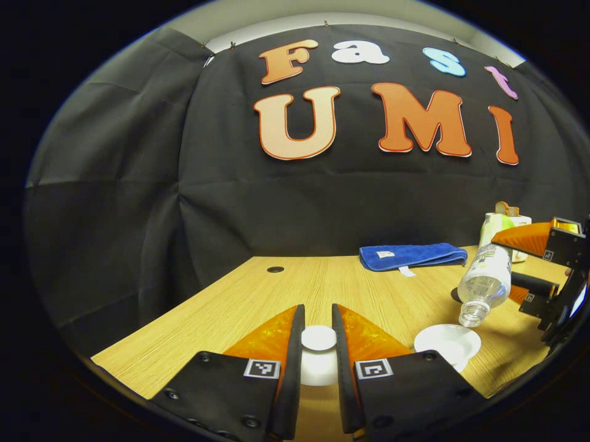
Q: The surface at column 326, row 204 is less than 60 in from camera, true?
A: Yes
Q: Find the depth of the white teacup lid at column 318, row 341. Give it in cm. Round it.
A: 9 cm
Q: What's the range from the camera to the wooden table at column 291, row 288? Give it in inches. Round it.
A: 19 in
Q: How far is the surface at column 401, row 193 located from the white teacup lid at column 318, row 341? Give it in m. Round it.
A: 0.63 m
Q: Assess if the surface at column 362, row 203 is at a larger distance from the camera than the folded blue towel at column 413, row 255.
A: Yes
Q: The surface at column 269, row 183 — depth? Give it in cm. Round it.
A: 72 cm
